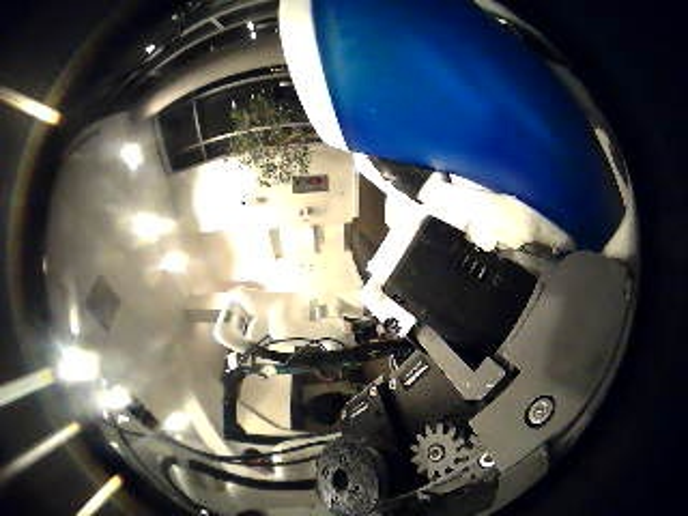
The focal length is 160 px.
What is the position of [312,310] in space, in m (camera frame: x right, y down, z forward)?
(-0.083, 0.162, 0.433)

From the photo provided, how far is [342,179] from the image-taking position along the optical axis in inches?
120.92

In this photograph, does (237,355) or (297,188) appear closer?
(237,355)

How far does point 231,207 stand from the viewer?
9.503ft

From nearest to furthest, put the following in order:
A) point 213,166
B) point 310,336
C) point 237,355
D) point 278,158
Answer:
point 237,355 < point 310,336 < point 278,158 < point 213,166

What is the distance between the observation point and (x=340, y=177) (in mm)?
3033

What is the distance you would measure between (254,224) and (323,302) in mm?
3408

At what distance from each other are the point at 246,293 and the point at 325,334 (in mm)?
262

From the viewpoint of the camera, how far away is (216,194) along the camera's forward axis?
8.770 feet

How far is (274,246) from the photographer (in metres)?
3.678

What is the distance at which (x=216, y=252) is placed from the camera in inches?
131.48

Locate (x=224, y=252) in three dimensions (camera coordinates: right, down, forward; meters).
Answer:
(-2.857, 0.006, 3.405)

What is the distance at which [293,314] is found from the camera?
1.305 ft

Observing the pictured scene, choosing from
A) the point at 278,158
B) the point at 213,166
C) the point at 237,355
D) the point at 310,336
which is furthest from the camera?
the point at 213,166

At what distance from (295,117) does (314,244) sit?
2.714 metres

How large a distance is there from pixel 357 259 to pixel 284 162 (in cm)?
258.3

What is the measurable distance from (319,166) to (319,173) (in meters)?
0.123

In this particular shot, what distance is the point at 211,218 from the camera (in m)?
2.888

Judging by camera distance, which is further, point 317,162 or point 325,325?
point 317,162

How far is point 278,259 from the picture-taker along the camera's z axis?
12.772ft

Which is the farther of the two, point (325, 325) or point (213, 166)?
point (213, 166)

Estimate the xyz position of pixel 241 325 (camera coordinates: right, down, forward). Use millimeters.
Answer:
(-300, 219, 411)

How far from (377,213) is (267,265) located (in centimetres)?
291.8
